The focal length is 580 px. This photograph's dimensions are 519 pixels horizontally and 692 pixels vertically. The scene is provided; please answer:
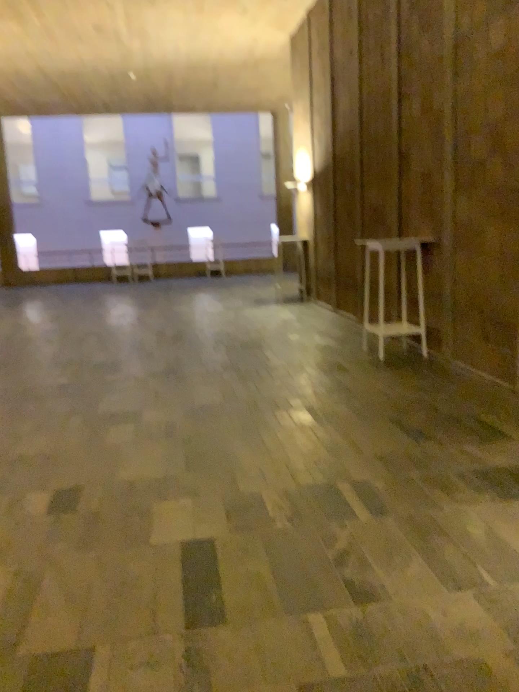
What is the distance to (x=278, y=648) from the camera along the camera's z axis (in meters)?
1.92

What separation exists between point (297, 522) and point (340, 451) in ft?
2.98

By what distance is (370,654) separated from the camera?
1.88m

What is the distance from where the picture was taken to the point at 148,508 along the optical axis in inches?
116

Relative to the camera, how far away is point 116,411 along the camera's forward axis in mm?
4562

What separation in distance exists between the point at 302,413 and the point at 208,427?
0.72 meters

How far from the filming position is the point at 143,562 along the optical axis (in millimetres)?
2465

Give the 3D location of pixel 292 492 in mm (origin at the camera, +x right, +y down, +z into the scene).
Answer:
(178, 815, 3076)

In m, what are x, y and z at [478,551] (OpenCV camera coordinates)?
(0.93, 0.90, 2.44)

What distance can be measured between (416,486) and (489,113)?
10.4 feet

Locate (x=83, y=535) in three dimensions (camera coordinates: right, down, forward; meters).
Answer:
(-0.82, 0.92, 2.72)

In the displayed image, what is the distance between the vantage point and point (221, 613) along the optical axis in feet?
6.91

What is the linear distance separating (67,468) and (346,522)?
1.76 meters

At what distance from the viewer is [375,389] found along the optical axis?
4859 mm

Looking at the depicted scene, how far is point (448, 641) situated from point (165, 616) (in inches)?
38.9

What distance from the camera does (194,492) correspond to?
3119 mm

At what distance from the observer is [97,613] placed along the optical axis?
2143 mm

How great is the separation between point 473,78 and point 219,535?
4.10m
